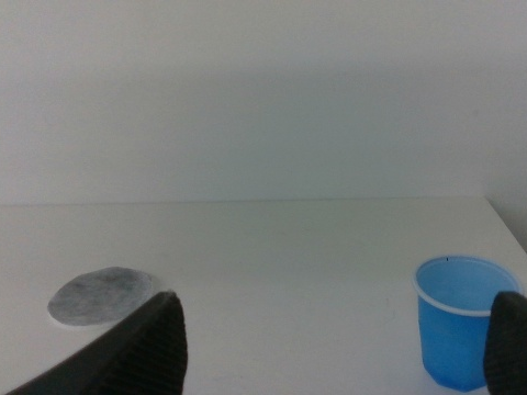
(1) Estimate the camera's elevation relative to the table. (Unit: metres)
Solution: 0.263
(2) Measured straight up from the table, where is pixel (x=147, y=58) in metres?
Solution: 0.190
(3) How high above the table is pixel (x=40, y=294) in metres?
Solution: 0.000
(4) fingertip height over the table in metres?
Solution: 0.186
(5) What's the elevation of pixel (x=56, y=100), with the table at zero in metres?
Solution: 0.145
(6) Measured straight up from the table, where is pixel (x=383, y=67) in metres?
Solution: 0.171
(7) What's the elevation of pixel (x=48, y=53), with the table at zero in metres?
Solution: 0.200
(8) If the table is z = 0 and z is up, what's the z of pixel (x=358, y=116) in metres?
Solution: 0.113
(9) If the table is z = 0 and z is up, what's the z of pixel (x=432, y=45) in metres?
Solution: 0.194
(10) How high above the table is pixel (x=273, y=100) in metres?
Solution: 0.137
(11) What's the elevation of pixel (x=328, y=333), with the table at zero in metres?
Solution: 0.000
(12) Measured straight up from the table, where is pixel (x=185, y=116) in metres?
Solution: 0.120
